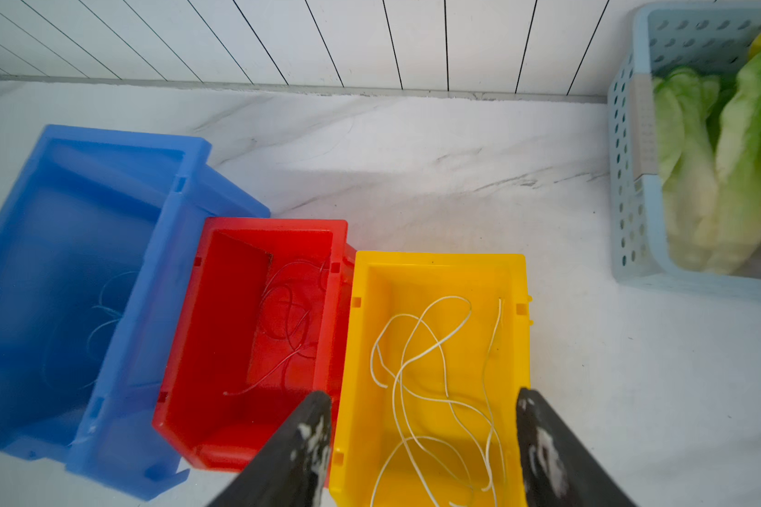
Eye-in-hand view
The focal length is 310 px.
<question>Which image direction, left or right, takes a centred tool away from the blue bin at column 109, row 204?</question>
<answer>right</answer>
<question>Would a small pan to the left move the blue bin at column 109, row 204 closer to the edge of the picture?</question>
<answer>no</answer>
